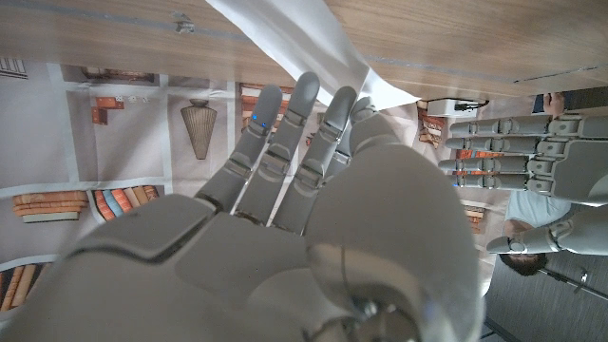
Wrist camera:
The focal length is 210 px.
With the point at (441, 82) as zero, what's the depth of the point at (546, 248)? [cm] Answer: About -23.3 centimeters.
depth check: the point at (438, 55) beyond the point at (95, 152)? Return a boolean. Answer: False
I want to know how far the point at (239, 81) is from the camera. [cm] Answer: 50.9 centimeters or so.
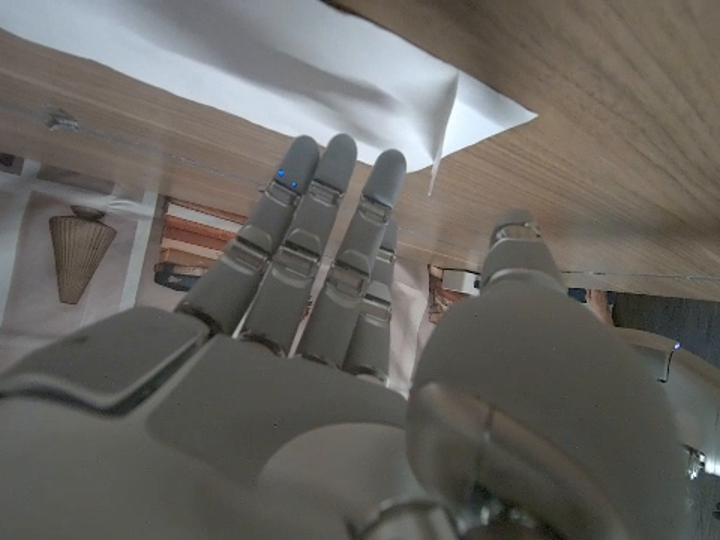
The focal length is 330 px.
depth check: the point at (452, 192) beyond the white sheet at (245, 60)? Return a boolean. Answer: True
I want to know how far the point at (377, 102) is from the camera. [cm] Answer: 15.5 centimeters or so.
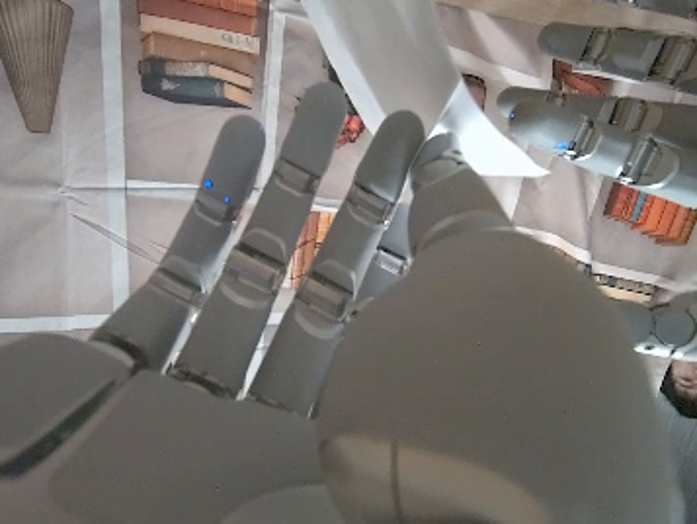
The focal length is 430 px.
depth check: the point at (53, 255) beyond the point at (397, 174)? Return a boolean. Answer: True
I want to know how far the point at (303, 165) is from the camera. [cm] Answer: 12.8 centimeters or so.
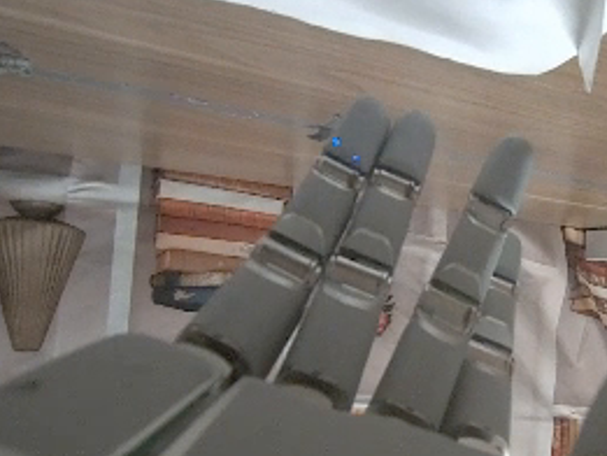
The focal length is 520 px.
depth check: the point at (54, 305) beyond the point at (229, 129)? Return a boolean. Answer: True
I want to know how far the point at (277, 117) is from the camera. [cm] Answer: 36.7 centimeters or so.
